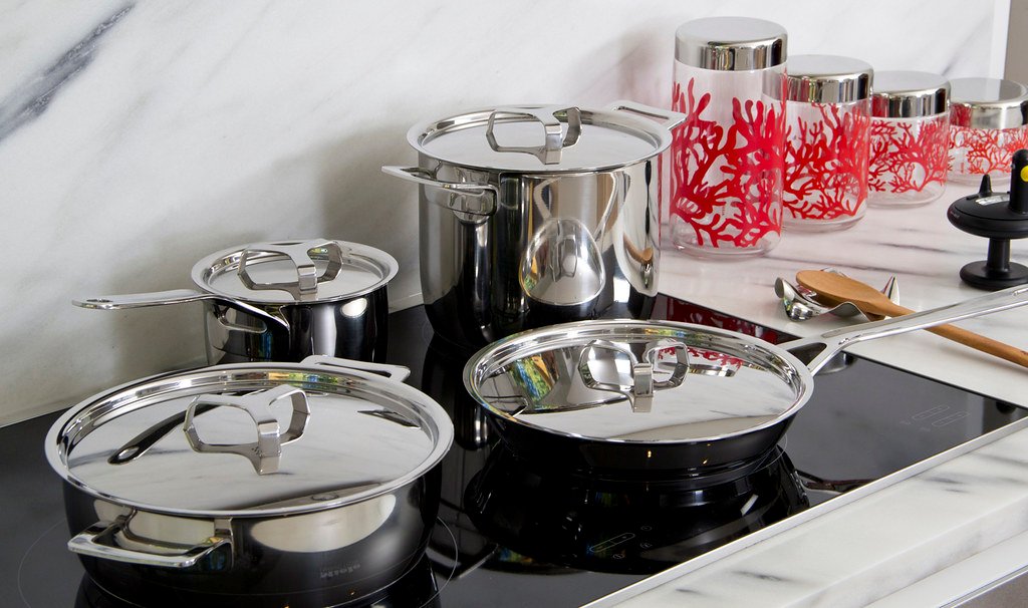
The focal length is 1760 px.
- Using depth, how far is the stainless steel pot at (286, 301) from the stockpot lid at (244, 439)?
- Close to 0.19 m.
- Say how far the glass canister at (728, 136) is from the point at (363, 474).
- I get 0.64 m.
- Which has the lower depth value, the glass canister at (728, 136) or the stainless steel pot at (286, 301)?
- The stainless steel pot, it seems.
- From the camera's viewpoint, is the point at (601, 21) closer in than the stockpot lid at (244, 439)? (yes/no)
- No.
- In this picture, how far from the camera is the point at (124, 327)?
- 1.41 m, roughly.
